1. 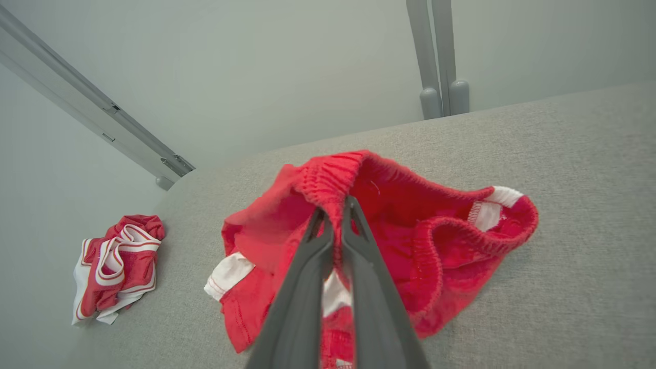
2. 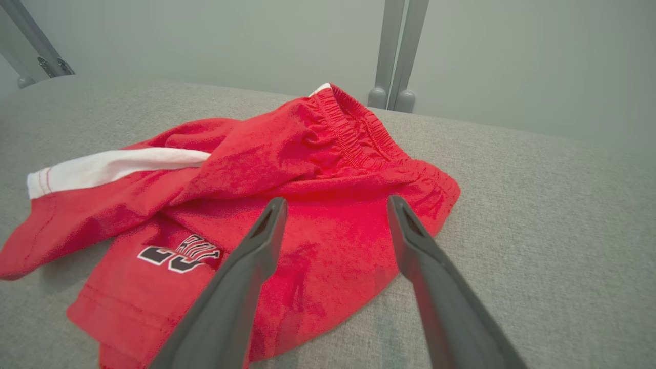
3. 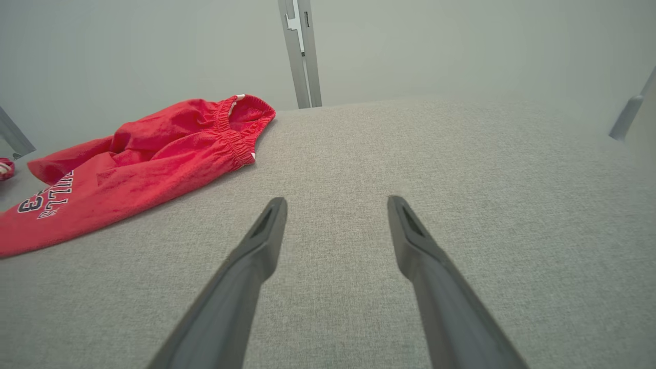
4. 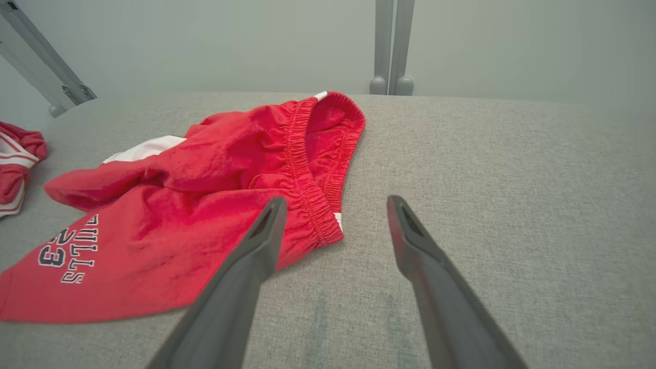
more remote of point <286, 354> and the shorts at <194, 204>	shorts at <194, 204>
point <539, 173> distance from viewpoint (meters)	0.24
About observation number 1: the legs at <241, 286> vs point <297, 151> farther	point <297, 151>
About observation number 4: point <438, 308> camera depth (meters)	0.06
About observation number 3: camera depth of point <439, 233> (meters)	0.21
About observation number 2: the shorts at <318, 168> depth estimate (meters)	0.19
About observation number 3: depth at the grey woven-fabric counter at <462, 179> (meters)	0.26
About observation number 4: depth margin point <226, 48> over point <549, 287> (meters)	0.46
